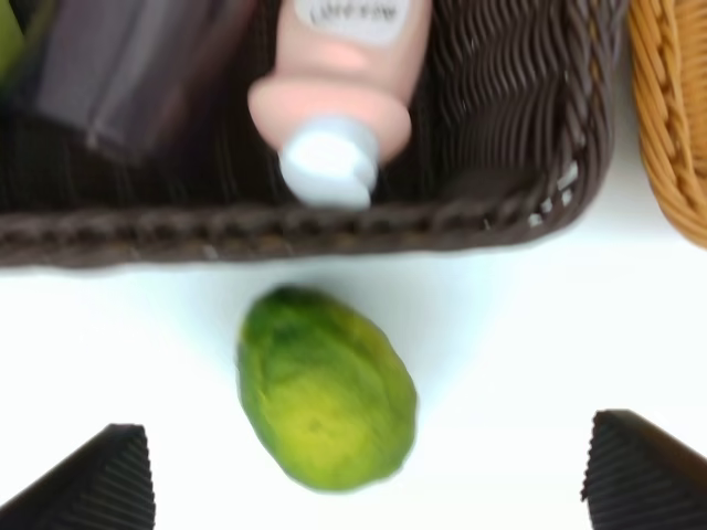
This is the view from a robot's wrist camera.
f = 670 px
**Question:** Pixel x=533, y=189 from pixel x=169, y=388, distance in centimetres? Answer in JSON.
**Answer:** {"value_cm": 16.2}

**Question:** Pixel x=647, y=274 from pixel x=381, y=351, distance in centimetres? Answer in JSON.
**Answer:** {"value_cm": 12.4}

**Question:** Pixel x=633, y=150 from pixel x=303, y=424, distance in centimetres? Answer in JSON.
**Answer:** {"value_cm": 17.3}

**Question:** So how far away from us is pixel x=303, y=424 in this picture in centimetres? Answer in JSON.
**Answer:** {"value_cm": 21.2}

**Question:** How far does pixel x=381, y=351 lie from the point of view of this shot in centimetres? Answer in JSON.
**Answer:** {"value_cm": 22.2}

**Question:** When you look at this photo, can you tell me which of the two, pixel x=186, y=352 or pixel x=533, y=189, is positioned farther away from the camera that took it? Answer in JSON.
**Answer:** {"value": "pixel x=186, y=352"}

